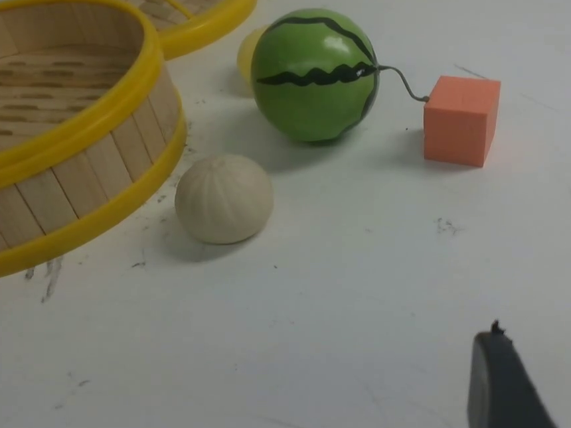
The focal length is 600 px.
* **depth difference (the spot at pixel 413,70 farther than the spot at pixel 150,356):** 13.7cm
* **Euclidean the beige bun at 224,199–the spot at pixel 150,356:** 8.3cm
* **camera depth of the spot at pixel 405,298:** 27.4cm
* **range to the beige bun at 224,199:** 30.2cm
* **the spot at pixel 473,84 camera range:** 32.4cm
* **estimated depth of the spot at pixel 379,136:** 37.0cm
* **measured depth of the spot at pixel 89,97:** 41.0cm
* **the spot at pixel 558,62 camera range:** 39.0cm
